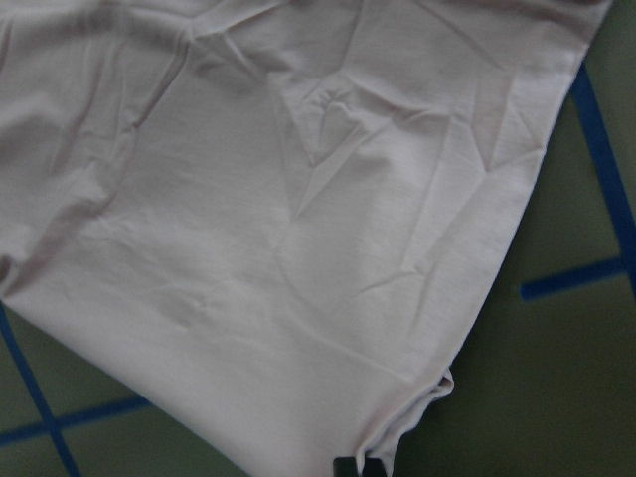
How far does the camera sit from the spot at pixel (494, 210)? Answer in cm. 24.0 cm
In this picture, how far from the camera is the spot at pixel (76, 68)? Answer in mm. 277 mm
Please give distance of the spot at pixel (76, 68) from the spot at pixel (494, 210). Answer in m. 0.257 m
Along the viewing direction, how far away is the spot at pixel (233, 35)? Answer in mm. 257 mm
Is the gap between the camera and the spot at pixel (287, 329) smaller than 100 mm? No
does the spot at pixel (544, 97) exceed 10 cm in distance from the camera Yes
